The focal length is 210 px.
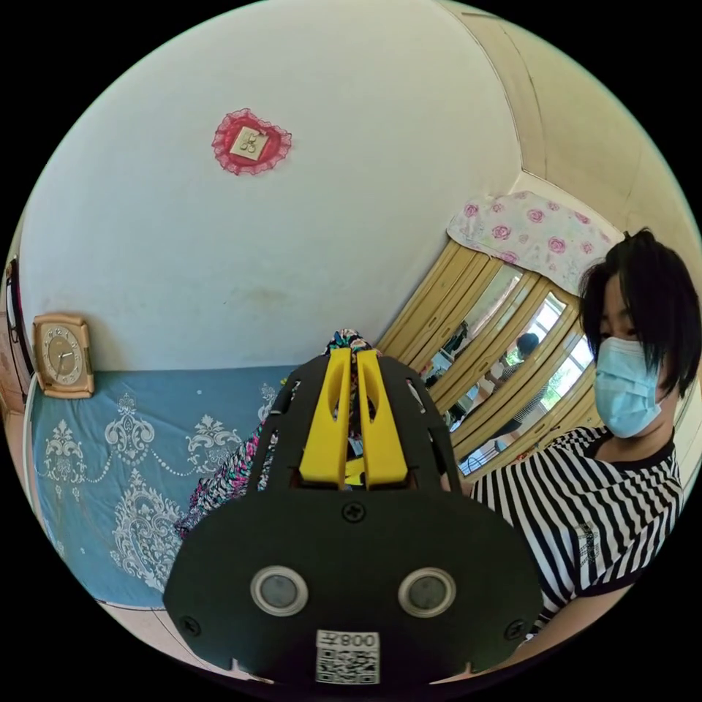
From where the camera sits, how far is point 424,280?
1.722 m

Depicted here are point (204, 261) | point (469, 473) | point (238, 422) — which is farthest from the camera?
point (469, 473)

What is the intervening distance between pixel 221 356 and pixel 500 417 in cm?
207.9

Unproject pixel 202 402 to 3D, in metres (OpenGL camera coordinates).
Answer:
(-0.885, -0.250, -0.977)

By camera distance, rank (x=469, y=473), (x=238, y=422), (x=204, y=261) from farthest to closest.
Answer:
(x=469, y=473)
(x=238, y=422)
(x=204, y=261)

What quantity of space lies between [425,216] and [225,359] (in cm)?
170.2

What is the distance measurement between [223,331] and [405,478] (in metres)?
1.281

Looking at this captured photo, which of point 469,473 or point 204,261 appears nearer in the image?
point 204,261

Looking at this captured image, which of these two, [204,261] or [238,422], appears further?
[238,422]

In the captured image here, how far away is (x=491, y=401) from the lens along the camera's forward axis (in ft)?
4.681

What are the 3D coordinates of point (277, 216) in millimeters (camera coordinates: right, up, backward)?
(-370, 672, -796)

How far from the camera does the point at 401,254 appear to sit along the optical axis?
4.588ft

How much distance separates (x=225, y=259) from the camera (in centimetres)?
79.8

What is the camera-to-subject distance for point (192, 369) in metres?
1.068

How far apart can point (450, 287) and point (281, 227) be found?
1.359 meters

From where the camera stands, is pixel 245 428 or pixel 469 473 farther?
pixel 469 473

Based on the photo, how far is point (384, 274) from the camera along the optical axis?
146.3 cm

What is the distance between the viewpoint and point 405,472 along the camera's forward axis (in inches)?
2.48

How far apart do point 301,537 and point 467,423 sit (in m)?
1.889

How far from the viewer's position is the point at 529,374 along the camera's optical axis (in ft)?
3.802

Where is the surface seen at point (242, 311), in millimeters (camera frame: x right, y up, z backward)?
(-639, 266, -1042)

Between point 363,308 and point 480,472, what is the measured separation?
1769 mm

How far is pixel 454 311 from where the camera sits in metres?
1.580
